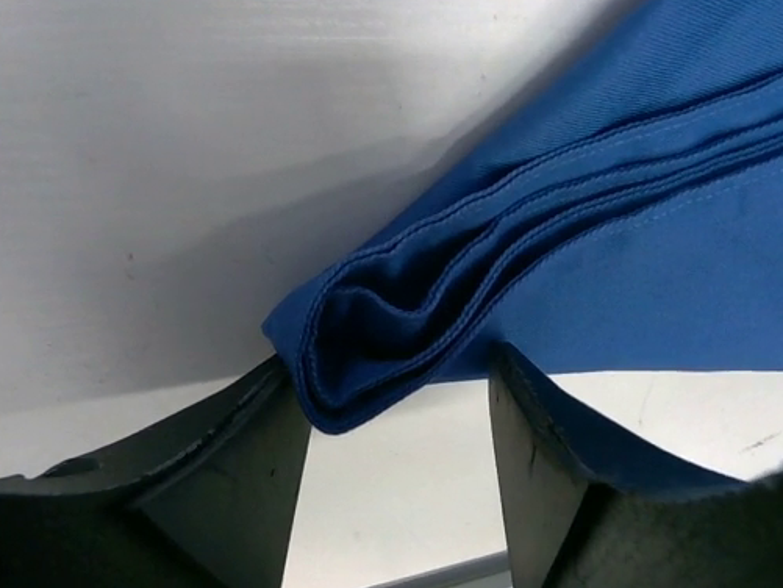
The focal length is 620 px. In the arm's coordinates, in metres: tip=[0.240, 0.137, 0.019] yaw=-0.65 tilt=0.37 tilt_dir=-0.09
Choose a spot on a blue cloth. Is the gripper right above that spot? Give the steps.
Blue cloth: pixel (705, 202)
Spot straight below the gripper: (402, 354)
Offset right in the picture ≈ 0.076 m
Offset up in the picture ≈ 0.031 m
Picture right, in the arm's axes = (cos(yaw), sin(yaw)) = (cos(-0.65), sin(-0.65)) = (0.796, -0.605)
Picture up, in the arm's axes = (-sin(yaw), cos(yaw)) = (0.605, 0.796)
Move = offset right · picture right + offset up · picture up = 0.076 · (0.796, -0.605) + 0.031 · (0.605, 0.796) = (0.079, -0.021) m
Target = tip + move = (0.240, 0.137) + (0.079, -0.021) = (0.319, 0.116) m
Distance to move = √(0.079² + (-0.021)²) = 0.082 m
Lined up (within 0.02 m)? 0.082 ≥ 0.02, so no
